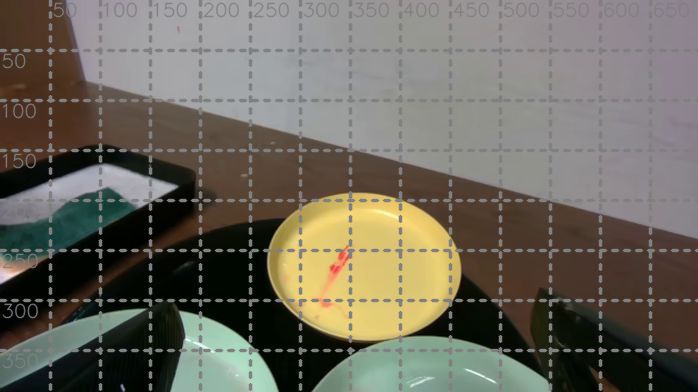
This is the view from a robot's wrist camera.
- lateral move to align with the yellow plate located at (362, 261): Right by 15 mm.
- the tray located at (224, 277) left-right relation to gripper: Left.
